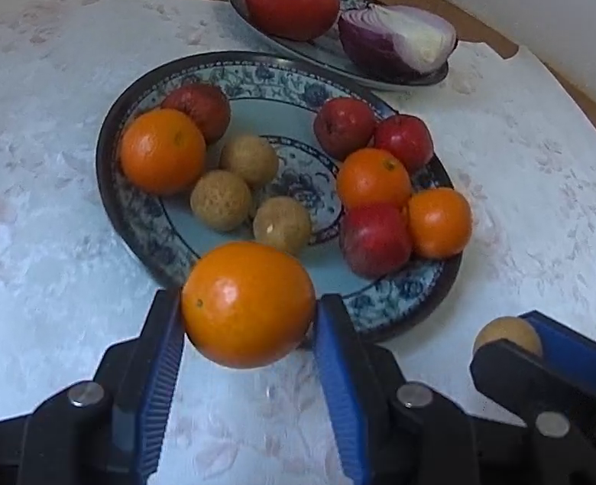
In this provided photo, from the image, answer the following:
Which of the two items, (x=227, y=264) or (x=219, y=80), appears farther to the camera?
(x=219, y=80)

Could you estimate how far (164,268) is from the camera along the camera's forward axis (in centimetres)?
16.4

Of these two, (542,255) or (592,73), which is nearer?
(542,255)

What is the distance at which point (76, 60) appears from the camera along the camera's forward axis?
0.232 m

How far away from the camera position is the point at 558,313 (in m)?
0.240

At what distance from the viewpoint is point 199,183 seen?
18.0 centimetres

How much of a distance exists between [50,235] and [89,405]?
0.382ft

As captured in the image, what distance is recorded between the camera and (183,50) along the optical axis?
0.884 ft

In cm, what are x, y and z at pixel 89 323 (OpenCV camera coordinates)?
(-7.4, 3.1, 15.5)

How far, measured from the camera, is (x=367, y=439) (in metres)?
0.076

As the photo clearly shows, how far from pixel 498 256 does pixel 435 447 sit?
0.201 m

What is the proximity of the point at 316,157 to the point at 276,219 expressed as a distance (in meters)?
0.071

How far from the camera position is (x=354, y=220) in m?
0.190

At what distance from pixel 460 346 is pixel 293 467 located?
97 millimetres

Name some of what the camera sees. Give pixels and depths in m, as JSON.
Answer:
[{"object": "blue patterned oval plate", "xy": [142, 222], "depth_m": 0.176}, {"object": "round orange fruit", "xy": [249, 304], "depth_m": 0.106}]

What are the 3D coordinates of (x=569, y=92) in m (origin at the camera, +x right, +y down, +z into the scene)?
(0.331, -0.165, 0.473)

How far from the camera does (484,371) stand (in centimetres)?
13.3

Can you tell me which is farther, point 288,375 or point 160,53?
point 160,53
